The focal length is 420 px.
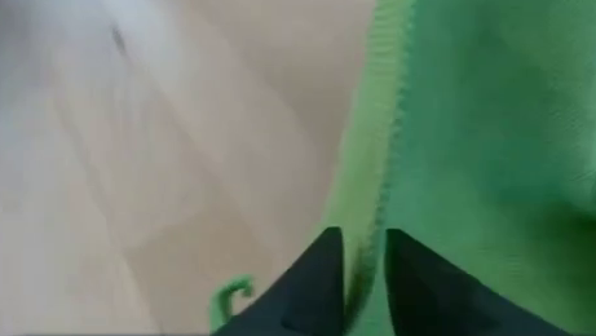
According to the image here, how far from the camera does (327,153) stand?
0.194 metres

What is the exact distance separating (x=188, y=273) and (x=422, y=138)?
0.108m

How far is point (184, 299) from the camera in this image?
160 mm

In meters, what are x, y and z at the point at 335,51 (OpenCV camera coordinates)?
(0.021, -0.064, 0.232)

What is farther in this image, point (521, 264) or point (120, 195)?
point (120, 195)

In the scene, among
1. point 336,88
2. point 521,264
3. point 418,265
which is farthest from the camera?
point 336,88

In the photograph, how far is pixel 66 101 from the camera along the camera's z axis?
0.722 feet

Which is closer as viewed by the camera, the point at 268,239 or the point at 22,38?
the point at 268,239

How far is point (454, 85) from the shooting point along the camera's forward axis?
0.549ft

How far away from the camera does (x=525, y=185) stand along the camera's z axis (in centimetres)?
16.9

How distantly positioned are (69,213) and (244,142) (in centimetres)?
7.9

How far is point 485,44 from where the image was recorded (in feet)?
0.527

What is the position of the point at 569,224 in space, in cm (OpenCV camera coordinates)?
(11.2, 2.3, 16.3)

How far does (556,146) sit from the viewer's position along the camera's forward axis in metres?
0.163

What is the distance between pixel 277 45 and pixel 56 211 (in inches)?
5.30

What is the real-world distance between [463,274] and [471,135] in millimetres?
112

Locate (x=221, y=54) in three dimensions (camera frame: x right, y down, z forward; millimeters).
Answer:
(-41, -61, 235)

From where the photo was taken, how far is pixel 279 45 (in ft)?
0.774

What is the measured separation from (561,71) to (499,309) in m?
0.134

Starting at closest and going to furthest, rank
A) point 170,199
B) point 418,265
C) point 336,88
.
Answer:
point 418,265, point 170,199, point 336,88

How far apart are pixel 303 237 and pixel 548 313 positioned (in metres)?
0.119

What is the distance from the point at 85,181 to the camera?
192mm

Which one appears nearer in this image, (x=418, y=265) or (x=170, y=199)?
(x=418, y=265)
